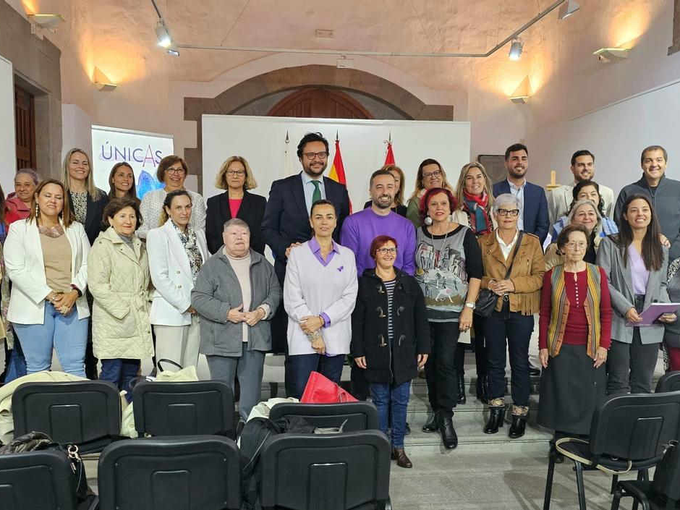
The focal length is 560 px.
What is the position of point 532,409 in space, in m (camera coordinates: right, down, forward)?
(1.42, 1.14, 4.16)

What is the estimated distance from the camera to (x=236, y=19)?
876 cm

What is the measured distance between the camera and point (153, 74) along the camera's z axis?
28.6 feet

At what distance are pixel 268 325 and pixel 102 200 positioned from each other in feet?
5.81

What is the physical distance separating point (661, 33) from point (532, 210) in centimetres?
421

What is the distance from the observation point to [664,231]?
4270 millimetres

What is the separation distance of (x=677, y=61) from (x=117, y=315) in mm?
6609

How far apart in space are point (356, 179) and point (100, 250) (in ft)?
15.2

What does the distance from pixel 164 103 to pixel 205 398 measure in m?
7.35

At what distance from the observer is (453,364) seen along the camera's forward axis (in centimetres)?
343

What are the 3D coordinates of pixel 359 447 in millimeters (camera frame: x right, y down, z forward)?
(63, 638, 1866)

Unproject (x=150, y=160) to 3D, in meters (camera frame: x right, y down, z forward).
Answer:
(-2.72, -1.35, 8.06)

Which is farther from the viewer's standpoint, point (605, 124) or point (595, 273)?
point (605, 124)

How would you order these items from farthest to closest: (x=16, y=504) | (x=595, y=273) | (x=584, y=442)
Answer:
1. (x=595, y=273)
2. (x=584, y=442)
3. (x=16, y=504)

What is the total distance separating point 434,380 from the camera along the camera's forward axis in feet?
11.6

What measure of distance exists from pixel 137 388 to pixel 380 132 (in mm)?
5777

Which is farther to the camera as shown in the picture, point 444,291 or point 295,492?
point 444,291

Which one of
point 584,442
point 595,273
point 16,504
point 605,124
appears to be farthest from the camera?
point 605,124

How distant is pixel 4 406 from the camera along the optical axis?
8.45 feet

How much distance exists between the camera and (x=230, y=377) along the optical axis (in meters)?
3.23

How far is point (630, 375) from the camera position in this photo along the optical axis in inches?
146

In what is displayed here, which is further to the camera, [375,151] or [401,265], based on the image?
[375,151]

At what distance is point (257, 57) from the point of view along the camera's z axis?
9.03m
